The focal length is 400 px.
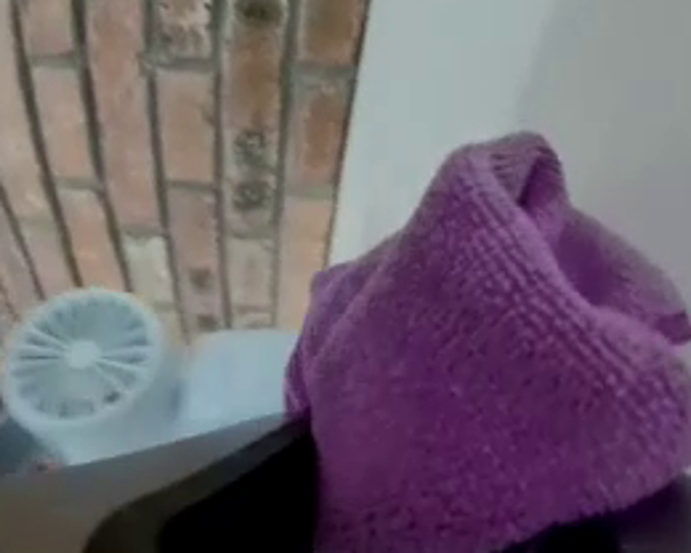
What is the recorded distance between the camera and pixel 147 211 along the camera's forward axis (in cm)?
38.7

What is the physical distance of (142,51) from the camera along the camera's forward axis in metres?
0.280

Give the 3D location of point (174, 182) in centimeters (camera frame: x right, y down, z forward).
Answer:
(-16.9, -8.9, 36.9)

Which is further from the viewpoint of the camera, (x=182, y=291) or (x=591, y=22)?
(x=182, y=291)

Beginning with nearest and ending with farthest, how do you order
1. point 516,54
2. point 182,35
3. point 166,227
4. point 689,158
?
point 689,158, point 516,54, point 182,35, point 166,227

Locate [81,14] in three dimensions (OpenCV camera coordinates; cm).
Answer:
(-21.7, -20.3, 24.8)

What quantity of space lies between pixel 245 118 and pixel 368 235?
0.499ft

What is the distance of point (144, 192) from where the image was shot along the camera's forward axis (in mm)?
372

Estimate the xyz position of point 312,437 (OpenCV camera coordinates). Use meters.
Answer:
(-0.008, 0.040, 0.100)

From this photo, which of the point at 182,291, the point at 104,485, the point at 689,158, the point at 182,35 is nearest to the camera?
the point at 104,485

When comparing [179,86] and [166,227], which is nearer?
[179,86]

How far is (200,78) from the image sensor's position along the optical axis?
0.998ft

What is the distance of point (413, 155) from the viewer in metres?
0.245

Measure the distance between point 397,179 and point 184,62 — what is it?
0.204m

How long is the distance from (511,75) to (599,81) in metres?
0.047

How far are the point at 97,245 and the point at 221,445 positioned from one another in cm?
40.7

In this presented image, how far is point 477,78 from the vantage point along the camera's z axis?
17.1cm

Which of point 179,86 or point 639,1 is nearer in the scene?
point 639,1

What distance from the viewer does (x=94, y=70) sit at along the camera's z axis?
28.2 cm

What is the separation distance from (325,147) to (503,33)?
0.788 ft

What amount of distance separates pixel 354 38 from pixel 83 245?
1.182 feet

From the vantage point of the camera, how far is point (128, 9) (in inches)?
10.00

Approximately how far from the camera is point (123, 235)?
1.322 ft
